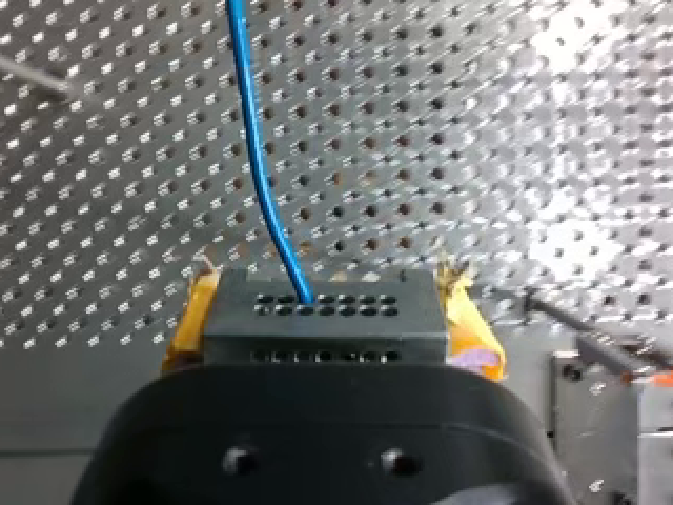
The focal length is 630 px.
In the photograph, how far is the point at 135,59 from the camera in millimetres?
390

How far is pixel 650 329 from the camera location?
395mm

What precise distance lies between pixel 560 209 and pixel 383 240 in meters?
0.109

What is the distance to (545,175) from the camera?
390 millimetres

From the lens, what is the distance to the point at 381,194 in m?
0.395

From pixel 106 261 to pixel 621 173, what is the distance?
1.065 ft

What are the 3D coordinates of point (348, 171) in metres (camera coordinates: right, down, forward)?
(0.007, -0.050, 0.394)

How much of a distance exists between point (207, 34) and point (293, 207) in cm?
11.6

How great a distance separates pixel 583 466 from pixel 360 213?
0.212 m

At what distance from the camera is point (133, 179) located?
393 mm

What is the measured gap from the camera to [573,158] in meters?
0.389

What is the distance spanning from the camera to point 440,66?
1.252 feet

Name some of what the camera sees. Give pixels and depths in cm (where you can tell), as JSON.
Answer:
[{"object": "blue cable", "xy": [261, 190]}, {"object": "perforated table", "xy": [512, 158], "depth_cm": 39.0}, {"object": "dark connector", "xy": [322, 304]}]

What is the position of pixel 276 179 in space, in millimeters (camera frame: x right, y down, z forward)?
(-38, -45, 397)

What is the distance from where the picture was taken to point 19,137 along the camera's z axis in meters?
0.396
